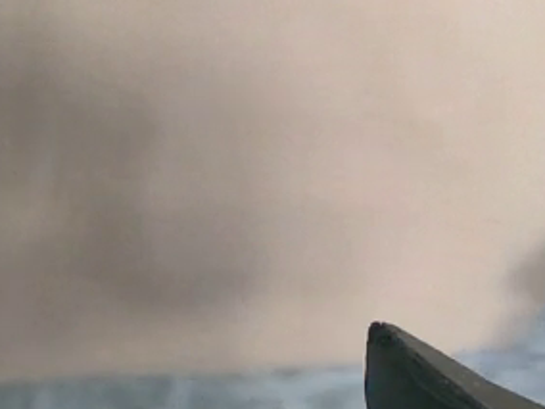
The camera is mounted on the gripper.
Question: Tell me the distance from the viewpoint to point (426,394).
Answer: 113mm

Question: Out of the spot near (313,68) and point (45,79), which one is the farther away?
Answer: the spot near (313,68)

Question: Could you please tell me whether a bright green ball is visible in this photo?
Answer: No, there is no bright green ball in view.

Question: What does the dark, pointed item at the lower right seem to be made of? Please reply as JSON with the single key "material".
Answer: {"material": "plastic or rubber"}

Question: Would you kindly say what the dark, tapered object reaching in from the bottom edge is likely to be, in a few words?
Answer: Likely a gripper finger

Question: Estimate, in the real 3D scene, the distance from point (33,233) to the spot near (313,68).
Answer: 109mm

